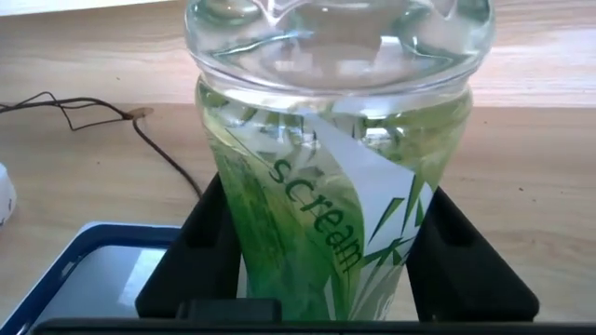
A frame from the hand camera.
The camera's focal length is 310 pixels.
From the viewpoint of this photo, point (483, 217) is 23 centimeters away.
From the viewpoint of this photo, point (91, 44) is 45 centimeters away.
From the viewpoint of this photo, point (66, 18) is 43 centimeters away.
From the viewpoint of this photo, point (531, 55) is 34 centimeters away.
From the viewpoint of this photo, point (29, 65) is 51 centimeters away.
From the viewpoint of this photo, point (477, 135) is 33 centimeters away.
